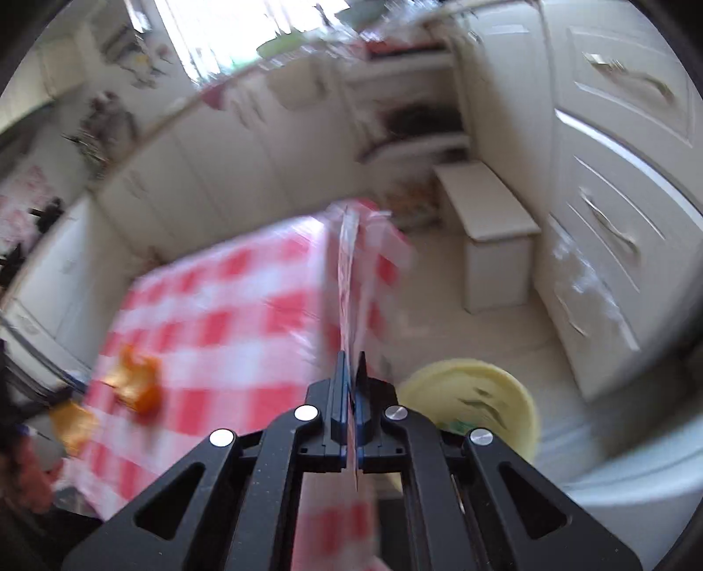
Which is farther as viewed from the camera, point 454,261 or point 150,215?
point 150,215

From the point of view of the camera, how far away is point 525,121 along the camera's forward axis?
389mm

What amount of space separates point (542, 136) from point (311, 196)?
0.97 metres

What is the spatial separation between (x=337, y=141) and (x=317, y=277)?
2.820ft

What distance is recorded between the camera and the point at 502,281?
60.8cm

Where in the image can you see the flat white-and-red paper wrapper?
[351,282]

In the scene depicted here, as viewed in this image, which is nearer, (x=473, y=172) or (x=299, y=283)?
(x=299, y=283)

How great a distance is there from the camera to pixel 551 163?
1.193 ft

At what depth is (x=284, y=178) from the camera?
1.07 m

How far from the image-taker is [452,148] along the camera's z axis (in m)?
0.78

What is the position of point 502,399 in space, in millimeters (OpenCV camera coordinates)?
(238, 165, 354)

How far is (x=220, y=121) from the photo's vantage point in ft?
2.76

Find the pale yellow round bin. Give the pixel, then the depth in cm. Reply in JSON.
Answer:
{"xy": [472, 406], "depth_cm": 43.2}

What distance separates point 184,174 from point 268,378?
1220 millimetres

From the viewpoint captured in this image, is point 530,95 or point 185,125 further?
point 185,125

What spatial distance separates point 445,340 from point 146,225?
62.26 inches

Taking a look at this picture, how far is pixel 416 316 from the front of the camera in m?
0.74

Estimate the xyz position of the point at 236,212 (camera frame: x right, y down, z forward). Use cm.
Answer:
(-56.1, -39.9, 119.2)

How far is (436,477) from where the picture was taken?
5.2 centimetres
